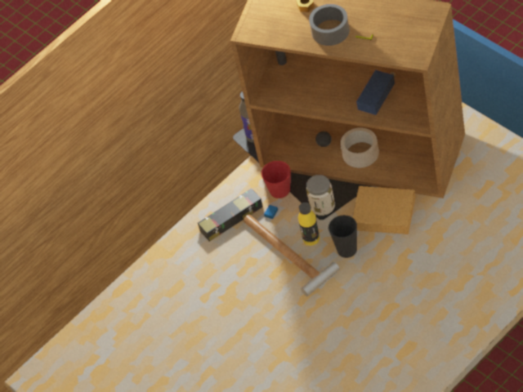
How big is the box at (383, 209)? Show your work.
True span ≈ 14.8 cm
Opposite edges: (355, 208), (412, 212)
Span in the image = √((412 − 355)² + (212 − 208)²) = 57 px
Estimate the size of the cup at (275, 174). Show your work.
True span ≈ 9.6 cm
Opposite edges: (275, 161), (275, 198)
Span in the image = 198 − 161 = 37 px
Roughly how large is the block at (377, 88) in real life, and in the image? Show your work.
True span ≈ 12.1 cm
Opposite edges: (364, 111), (387, 72)
Span in the image = √((387 − 364)² + (111 − 72)²) = 45 px
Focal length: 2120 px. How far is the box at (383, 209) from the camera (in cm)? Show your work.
Depth = focal length × true span ÷ span in the image = 2120 × 14.8 ÷ 57 = 550.5 cm
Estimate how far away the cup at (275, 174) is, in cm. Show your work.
Depth = focal length × true span ÷ span in the image = 2120 × 9.6 ÷ 37 = 550.1 cm
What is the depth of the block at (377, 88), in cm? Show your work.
Depth = focal length × true span ÷ span in the image = 2120 × 12.1 ÷ 45 = 570.0 cm
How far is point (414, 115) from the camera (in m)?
5.330
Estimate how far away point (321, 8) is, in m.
5.195
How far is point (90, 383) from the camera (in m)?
5.294
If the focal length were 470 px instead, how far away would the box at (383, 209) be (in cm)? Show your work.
Depth = focal length × true span ÷ span in the image = 470 × 14.8 ÷ 57 = 122.0 cm
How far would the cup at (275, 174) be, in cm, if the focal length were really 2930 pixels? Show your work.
Depth = focal length × true span ÷ span in the image = 2930 × 9.6 ÷ 37 = 760.2 cm
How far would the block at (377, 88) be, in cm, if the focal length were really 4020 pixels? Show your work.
Depth = focal length × true span ÷ span in the image = 4020 × 12.1 ÷ 45 = 1080.9 cm
